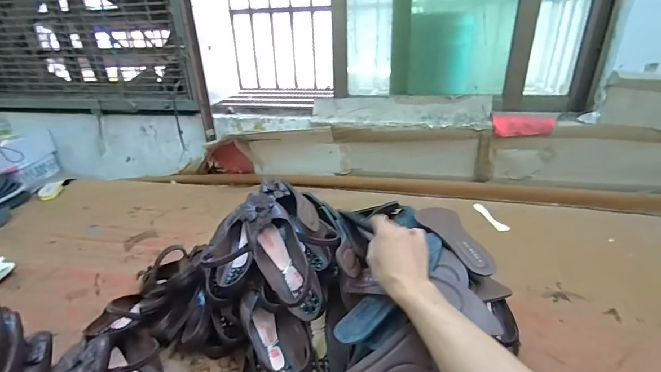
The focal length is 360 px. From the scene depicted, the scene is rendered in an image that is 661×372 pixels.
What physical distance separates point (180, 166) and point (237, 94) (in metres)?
0.513

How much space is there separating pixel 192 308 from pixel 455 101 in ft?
3.369

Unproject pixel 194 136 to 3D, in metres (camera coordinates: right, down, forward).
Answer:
(-0.564, -0.207, 1.473)

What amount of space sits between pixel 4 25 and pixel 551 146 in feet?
7.392

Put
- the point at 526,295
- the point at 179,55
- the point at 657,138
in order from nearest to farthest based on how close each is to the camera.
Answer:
the point at 526,295 < the point at 657,138 < the point at 179,55

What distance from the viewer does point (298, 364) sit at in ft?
1.942

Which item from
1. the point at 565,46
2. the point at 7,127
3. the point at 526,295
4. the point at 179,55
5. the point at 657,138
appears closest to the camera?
the point at 526,295

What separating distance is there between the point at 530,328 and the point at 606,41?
854 mm

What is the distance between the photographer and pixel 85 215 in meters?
1.339

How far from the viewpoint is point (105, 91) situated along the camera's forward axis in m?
1.445

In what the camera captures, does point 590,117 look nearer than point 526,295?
No

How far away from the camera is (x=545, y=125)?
1119mm

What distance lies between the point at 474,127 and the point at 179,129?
43.74 inches

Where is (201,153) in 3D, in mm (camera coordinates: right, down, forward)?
(-550, -138, 1511)

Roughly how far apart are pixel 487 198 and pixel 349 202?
483 millimetres

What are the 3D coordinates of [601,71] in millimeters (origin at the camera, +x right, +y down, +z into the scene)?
(808, -341, 1061)

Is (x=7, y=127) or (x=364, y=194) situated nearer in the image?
(x=364, y=194)

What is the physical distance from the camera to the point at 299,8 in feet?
5.910

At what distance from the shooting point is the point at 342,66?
49.05 inches

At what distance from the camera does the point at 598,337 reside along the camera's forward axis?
725mm

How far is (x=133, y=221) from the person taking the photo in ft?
4.210

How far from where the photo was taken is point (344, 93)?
128.1cm
